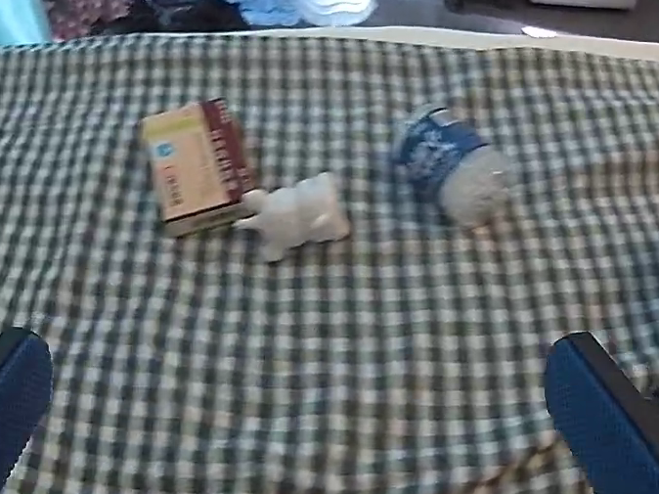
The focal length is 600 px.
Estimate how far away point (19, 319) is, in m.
0.410
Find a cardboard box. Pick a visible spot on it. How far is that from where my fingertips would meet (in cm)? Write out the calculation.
Where the fingertips would meet: at (295, 321), depth ≈ 13.1 cm
Cardboard box: at (202, 175), depth ≈ 46.1 cm
Forward = object depth − fingertip depth = 46.1 − 13.1 = 33.0 cm
Right of the fingertips ≈ -7.2 cm
Down from the fingertips ≈ -2.6 cm
Total distance = √(forward² + right² + down²) = √(33.0² + (-7.2)² + (-2.6)²) = 33.9 cm
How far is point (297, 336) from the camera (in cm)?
39.9
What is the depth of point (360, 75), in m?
0.549
